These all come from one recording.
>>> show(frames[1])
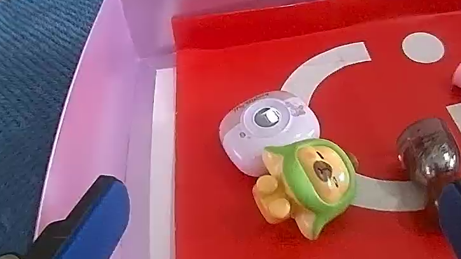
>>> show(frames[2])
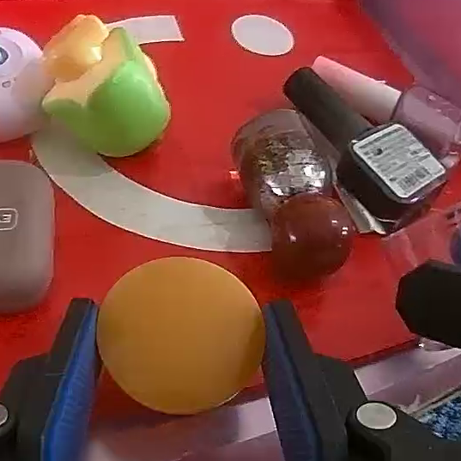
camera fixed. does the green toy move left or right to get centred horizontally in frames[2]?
Right.
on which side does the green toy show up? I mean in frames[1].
Right.
